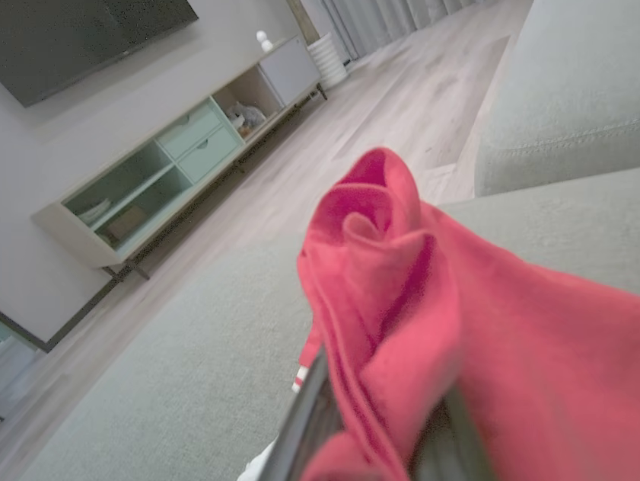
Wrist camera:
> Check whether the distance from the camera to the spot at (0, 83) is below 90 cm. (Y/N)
N
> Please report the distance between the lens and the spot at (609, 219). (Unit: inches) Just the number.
8.3
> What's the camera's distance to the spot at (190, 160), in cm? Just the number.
213.5
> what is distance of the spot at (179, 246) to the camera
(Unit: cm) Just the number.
206.9
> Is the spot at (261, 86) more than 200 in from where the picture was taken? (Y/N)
N
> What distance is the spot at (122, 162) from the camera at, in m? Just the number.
1.971
